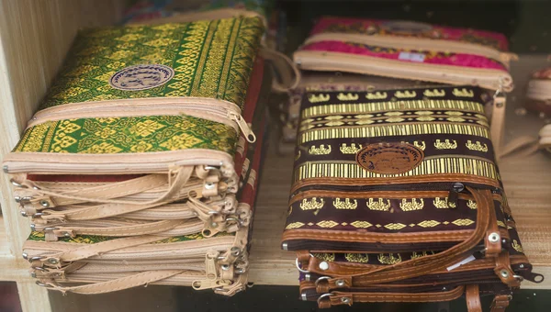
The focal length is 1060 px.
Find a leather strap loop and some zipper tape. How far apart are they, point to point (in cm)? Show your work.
Leather strap loop: at (430, 259), depth ≈ 92.6 cm
Zipper tape: at (146, 110), depth ≈ 97.6 cm
Offset across the image ≈ 28.5 cm
Depth offset = 97.6 - 92.6 = 5.0 cm
Distance = √(offset across the image² + depth offset²) = √(28.5² + 5.0²) = 28.9 cm
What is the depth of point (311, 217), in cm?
96.2
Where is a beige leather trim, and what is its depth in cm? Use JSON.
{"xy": [117, 161], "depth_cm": 92.4}
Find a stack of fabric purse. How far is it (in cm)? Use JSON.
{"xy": [401, 201], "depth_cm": 97.1}
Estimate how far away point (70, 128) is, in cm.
96.3
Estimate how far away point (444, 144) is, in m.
1.02
